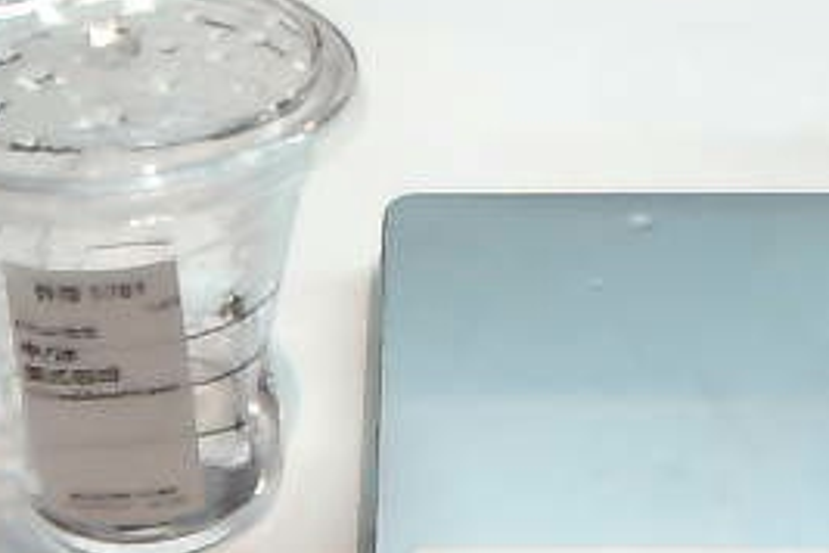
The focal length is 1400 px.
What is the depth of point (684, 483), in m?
0.303
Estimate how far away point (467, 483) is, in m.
0.301
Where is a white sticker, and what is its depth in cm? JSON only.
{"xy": [97, 337], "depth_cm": 26.5}
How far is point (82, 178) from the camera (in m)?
0.246
